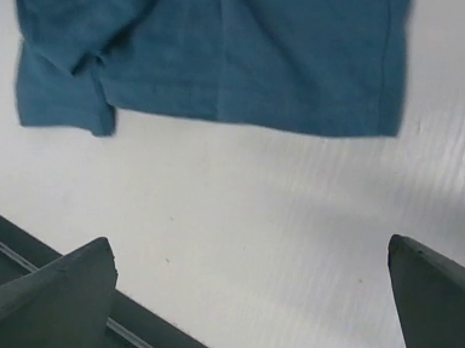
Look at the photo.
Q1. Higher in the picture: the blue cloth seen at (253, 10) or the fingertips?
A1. the blue cloth seen at (253, 10)

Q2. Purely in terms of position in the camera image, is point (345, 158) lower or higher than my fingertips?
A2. higher

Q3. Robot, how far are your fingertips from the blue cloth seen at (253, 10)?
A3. 17.0 cm

